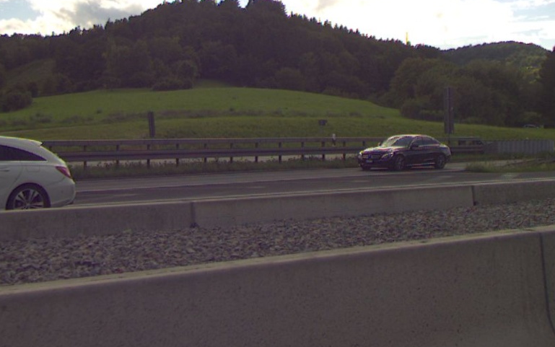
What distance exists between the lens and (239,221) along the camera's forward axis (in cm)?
563

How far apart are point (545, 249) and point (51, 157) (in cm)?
877

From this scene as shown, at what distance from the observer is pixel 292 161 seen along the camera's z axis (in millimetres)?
29978

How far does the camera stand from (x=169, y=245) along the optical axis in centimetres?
453

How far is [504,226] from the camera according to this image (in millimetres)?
5713

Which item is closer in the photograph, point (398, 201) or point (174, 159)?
point (398, 201)

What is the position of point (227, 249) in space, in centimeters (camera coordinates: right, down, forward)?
(-33, 46, 455)

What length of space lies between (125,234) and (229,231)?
0.78 m

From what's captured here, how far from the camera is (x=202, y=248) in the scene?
4.50 metres

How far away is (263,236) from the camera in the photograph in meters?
4.99

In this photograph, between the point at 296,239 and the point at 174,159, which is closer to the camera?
the point at 296,239

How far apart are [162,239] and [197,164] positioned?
2199cm

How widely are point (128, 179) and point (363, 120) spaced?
53399mm

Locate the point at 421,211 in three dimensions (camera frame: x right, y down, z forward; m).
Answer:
(1.26, 0.32, 6.66)

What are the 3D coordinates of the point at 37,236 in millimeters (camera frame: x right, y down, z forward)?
(-1685, 432, 4876)

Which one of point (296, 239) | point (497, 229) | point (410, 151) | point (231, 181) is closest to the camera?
point (296, 239)

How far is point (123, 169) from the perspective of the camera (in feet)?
40.0

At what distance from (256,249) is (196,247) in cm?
38

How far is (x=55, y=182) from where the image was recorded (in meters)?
11.4

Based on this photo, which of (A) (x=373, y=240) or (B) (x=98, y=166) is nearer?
(A) (x=373, y=240)

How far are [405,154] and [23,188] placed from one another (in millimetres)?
21402

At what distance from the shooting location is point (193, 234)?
509cm

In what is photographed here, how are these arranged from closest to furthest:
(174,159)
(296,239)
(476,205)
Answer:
(296,239), (476,205), (174,159)
